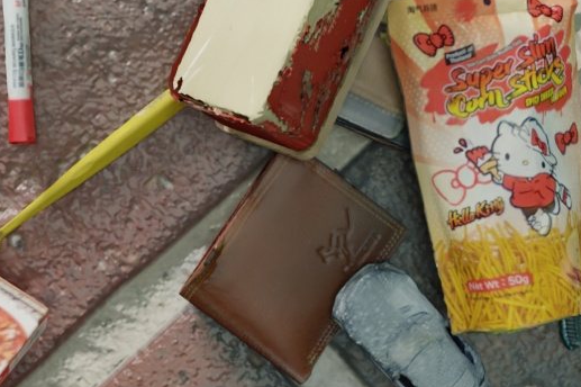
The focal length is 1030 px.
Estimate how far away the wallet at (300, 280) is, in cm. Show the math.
Opposite edges: (347, 181), (240, 339)
Physical size: about 12.1 cm
Size in the image = sqrt((347 - 240)^2 + (339 - 181)^2) = 191 px
Distance = focal length * physical size / size in the image = 1030 * 12.1 / 191 = 65.3 cm
